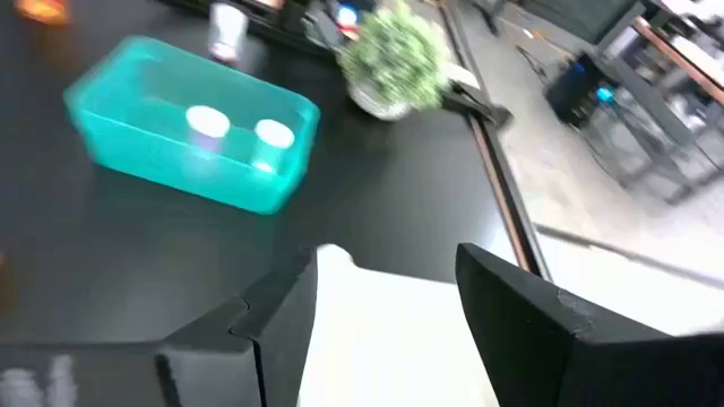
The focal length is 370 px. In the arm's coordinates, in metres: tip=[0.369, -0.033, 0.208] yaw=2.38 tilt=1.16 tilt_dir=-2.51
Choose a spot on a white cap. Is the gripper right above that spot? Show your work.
White cap: pixel (207, 120)
Spot straight below the gripper: below the image
Offset right in the image ≈ -0.101 m
Offset up in the image ≈ 0.213 m
Image right, in the arm's axes = (cos(yaw), sin(yaw)) = (cos(2.38), sin(2.38)) = (-0.724, 0.690)
Image up, in the arm's axes = (-sin(yaw), cos(yaw)) = (-0.690, -0.724)
Move = offset right * image right + offset up * image up = -0.101 * (-0.724, 0.690) + 0.213 * (-0.690, -0.724) = (-0.074, -0.224) m
New position = tip + move = (0.369, -0.033) + (-0.074, -0.224) = (0.295, -0.257) m
Length of the move = sqrt((-0.074)^2 + (-0.224)^2) = 0.236 m
Lined up (within 0.02 m)? 0.236 >= 0.02, so no
